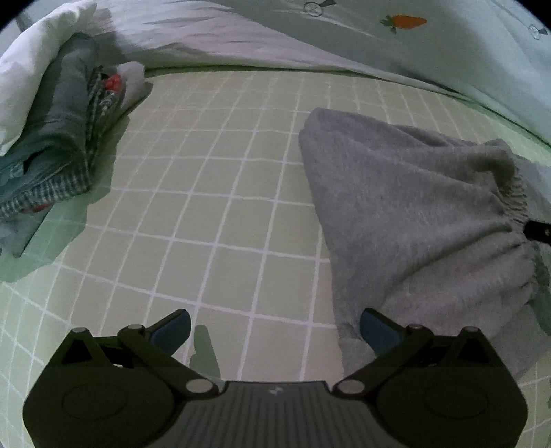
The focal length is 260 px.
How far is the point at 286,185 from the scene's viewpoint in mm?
219

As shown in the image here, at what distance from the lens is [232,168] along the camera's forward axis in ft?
0.761

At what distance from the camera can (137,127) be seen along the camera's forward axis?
0.281m

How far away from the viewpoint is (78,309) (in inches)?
6.88

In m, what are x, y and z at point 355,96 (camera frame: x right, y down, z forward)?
(0.113, -0.208, 0.291)

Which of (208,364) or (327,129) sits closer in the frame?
(208,364)

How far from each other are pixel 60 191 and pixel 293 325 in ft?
0.929

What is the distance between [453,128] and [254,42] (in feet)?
1.079

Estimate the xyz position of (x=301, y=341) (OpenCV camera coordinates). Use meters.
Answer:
(0.019, 0.059, 0.160)

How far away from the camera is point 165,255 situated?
19.4cm

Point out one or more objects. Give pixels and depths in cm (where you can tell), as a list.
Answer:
- grey fleece garment [413, 206]: 18.7 cm
- green checked sheet [214, 192]: 21.9 cm
- white pillow [31, 69]

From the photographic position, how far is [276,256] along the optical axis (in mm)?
189

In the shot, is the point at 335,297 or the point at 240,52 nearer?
the point at 335,297

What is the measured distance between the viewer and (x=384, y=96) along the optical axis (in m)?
0.294

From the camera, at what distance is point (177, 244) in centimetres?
19.7

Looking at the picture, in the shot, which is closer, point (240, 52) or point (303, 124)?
point (303, 124)

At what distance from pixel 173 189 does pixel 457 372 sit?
243 mm

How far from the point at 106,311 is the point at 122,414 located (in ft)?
0.536
